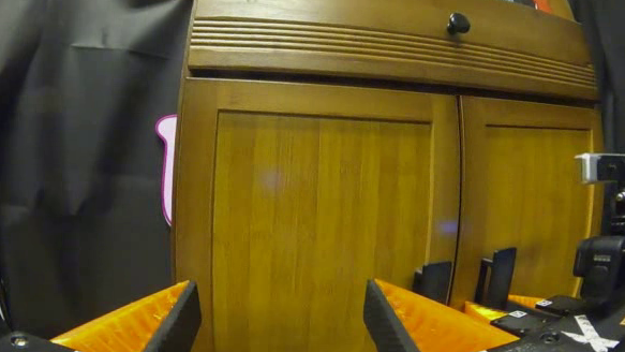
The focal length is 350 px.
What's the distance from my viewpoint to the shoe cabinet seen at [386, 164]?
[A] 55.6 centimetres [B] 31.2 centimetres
[B]
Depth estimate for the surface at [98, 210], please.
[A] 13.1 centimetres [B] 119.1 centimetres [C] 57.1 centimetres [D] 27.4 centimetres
[C]
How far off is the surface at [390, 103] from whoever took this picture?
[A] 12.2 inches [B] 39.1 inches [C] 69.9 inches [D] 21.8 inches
[A]
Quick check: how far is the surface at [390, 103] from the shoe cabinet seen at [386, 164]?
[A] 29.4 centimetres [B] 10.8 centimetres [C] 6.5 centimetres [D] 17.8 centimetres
[C]
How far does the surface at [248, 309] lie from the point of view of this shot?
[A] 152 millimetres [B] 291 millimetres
[B]
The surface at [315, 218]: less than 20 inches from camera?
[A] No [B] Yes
[B]
